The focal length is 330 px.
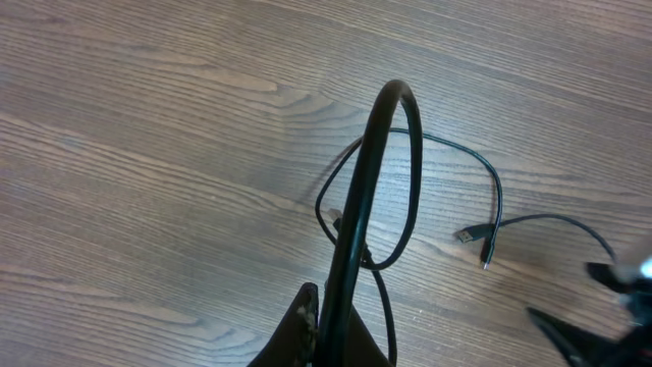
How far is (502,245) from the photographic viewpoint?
385mm

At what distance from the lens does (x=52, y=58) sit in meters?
0.371

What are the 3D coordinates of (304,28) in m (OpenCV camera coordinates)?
(-0.026, -0.180, 0.379)

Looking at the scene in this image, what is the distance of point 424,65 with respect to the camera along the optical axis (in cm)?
38.3

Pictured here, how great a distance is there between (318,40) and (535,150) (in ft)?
0.933

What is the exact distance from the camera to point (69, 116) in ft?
1.219

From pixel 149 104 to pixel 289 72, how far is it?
164 millimetres

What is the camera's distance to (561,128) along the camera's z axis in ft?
1.269

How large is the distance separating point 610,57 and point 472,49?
0.548ft

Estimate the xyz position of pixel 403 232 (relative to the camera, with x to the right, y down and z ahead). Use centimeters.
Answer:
(8.8, 5.6, 38.0)

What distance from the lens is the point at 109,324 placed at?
373 mm

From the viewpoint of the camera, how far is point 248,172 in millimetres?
377

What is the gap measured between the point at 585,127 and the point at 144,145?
0.514m

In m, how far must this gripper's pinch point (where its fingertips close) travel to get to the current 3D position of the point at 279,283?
0.299

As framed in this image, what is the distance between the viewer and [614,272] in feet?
0.762

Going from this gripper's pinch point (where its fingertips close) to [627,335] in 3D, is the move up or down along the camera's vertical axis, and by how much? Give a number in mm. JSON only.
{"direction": "down", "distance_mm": 78}

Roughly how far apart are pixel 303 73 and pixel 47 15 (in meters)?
0.296

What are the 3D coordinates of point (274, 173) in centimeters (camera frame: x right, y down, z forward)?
(-6.0, -1.2, 37.8)

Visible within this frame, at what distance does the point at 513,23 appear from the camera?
1.265ft

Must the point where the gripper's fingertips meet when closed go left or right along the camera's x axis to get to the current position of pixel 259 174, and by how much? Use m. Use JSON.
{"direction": "left", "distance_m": 0.076}

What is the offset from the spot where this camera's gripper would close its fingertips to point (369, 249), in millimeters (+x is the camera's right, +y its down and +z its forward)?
(49, 41, 286)

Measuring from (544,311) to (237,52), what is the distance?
468 millimetres
